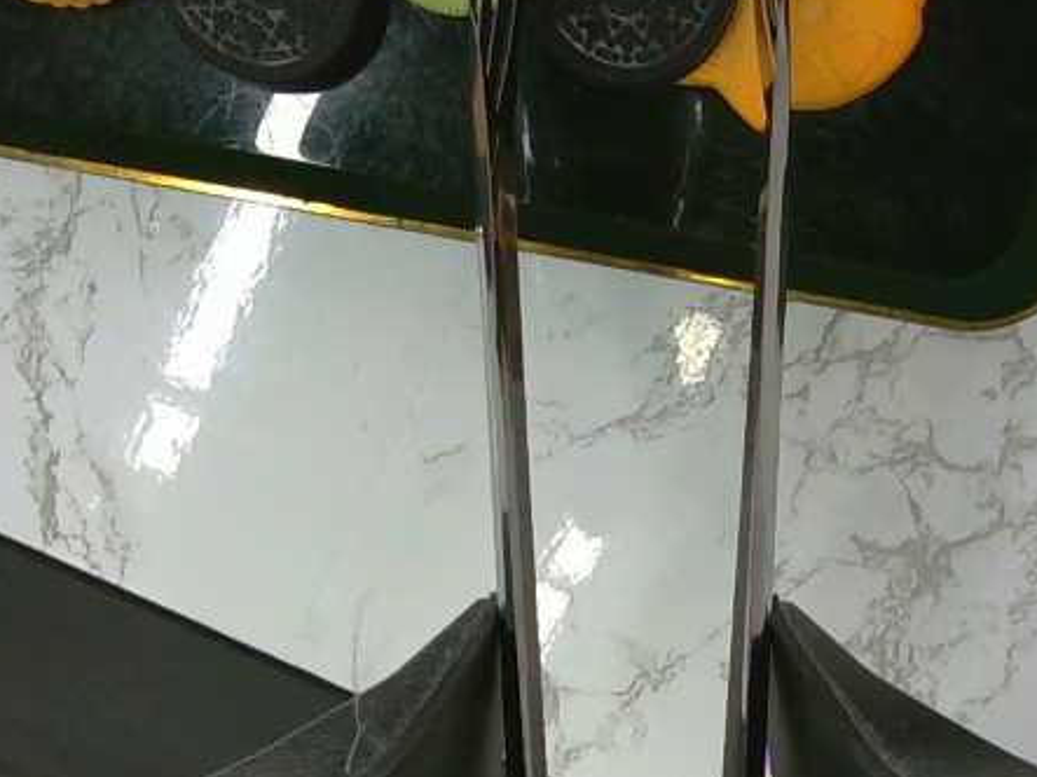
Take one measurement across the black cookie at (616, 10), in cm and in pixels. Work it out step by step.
Actual size ≈ 4.3 cm
Edges: (537, 10), (731, 10)
Size in the image = 731 − 537 = 194 px
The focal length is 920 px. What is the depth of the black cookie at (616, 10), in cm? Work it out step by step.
Depth = focal length × actual size / size in the image = 920 × 4.3 / 194 = 20.4 cm
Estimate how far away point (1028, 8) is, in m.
0.223
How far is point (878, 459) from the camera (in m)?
0.261
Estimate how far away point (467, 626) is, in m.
0.131
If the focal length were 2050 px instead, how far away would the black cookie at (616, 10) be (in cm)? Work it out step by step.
Depth = focal length × actual size / size in the image = 2050 × 4.3 / 194 = 45.4 cm
